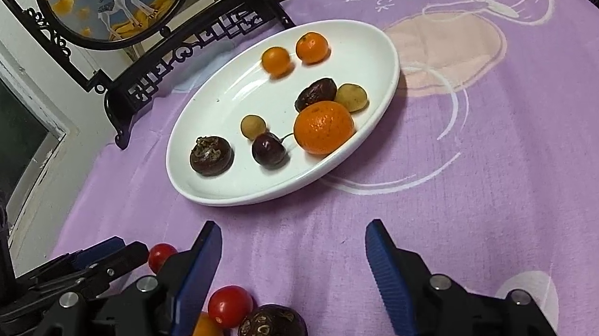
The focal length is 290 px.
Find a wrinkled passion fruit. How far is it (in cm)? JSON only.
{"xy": [322, 89], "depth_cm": 23.9}
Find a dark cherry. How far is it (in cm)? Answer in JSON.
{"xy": [269, 151], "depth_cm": 23.6}
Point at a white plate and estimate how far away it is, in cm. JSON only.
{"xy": [364, 57], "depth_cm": 28.7}
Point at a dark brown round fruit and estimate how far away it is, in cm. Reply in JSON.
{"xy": [274, 333], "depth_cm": 14.5}
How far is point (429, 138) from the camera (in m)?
0.204
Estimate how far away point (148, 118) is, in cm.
51.6
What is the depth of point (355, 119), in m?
0.244
